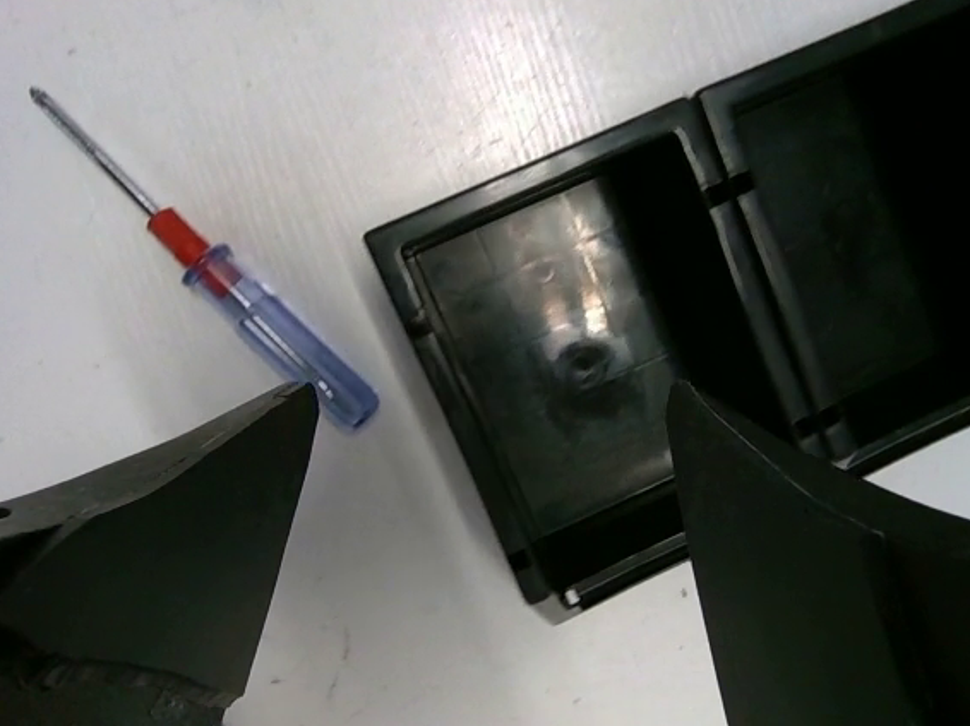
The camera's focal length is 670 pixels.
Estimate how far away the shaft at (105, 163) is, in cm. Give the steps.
Actual span ≈ 6.8 cm
Edge pixels: (31, 88), (154, 212)
Span in the image = √((154 − 31)² + (212 − 88)²) = 175 px
Distance from the camera = focal length × actual span ÷ span in the image = 670 × 6.8 ÷ 175 = 26.0 cm
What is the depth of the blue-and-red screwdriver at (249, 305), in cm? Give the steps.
Actual span ≈ 16.6 cm
Edge pixels: (79, 147), (369, 416)
Span in the image = √((369 − 79)² + (416 − 147)²) = 396 px
Distance from the camera = focal length × actual span ÷ span in the image = 670 × 16.6 ÷ 396 = 28.1 cm
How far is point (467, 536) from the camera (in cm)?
31.1
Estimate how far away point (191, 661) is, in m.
0.10
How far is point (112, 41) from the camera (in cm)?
27.7
